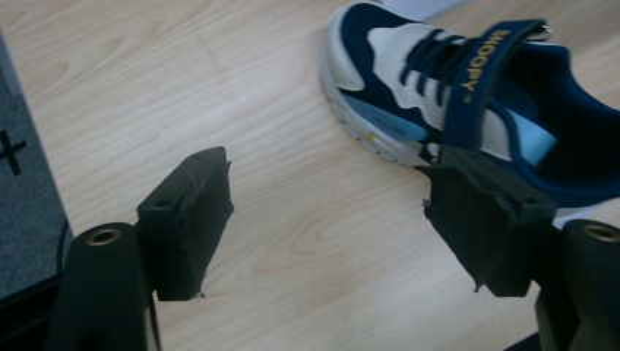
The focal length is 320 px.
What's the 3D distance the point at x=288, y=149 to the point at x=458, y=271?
158 millimetres

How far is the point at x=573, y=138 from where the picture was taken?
183 millimetres

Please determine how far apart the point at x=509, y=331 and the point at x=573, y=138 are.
142 millimetres

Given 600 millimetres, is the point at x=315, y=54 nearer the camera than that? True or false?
true

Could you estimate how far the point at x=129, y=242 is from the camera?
68 millimetres

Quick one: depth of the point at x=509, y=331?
228 millimetres

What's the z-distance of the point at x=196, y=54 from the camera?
268 millimetres

